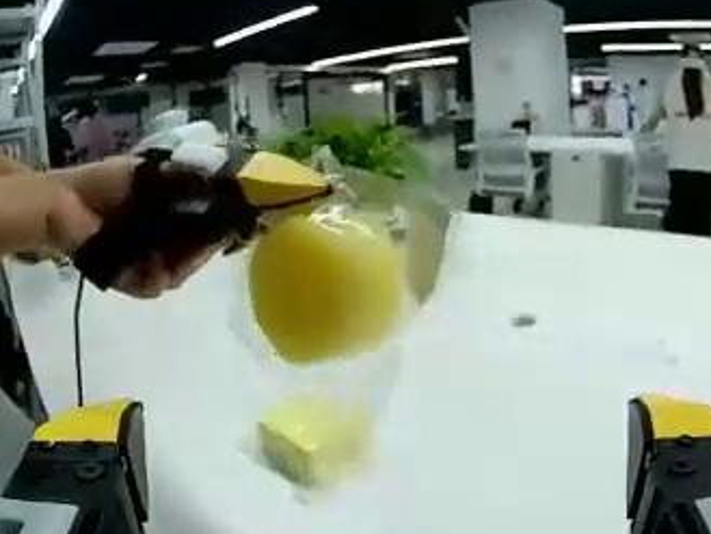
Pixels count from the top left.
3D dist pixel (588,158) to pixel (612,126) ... 2.5 m.
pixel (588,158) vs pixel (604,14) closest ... Pixel (588,158).
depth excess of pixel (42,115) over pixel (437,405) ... 1.3 m.
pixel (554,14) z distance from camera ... 4.5 m.
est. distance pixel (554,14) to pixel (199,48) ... 4.4 m.
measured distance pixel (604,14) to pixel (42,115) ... 6.0 m.
